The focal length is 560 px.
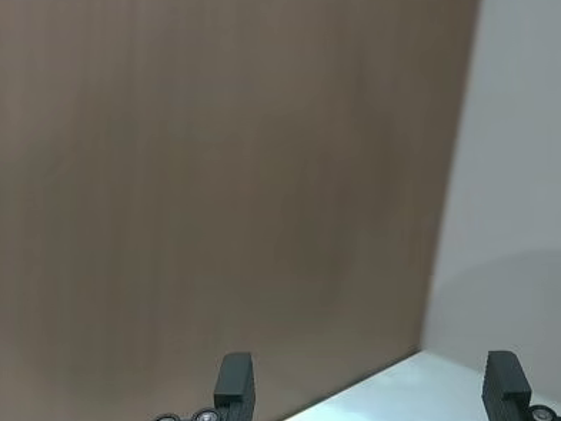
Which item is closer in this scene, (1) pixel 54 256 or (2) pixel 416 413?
(1) pixel 54 256

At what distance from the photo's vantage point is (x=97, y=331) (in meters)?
0.465

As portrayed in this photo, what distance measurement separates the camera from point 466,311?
2.857 ft

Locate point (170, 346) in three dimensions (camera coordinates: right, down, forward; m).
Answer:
(-0.100, 0.125, 0.525)

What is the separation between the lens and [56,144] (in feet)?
1.346

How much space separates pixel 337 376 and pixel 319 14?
460mm

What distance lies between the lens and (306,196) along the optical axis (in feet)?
2.042

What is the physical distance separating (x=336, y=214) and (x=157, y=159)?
0.857ft

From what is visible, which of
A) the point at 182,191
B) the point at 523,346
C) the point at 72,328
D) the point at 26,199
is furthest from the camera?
the point at 523,346

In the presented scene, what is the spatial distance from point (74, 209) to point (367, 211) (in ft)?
1.277

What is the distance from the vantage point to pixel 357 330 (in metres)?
0.768

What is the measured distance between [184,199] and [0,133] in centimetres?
15.7

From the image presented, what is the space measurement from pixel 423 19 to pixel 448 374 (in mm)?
525

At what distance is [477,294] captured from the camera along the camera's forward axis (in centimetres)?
85.4

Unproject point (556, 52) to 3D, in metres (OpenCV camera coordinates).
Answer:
(0.374, -0.217, 0.741)

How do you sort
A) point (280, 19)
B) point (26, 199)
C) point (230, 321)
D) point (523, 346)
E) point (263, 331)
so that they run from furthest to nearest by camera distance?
point (523, 346) → point (263, 331) → point (230, 321) → point (280, 19) → point (26, 199)

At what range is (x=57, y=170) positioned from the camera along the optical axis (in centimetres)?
41.5

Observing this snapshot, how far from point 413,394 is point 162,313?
0.427m

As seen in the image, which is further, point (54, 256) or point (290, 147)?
point (290, 147)

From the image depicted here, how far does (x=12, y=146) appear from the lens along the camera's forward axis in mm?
389

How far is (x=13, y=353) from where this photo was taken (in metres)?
0.418

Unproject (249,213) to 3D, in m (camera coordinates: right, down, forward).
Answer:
(-0.030, 0.003, 0.564)
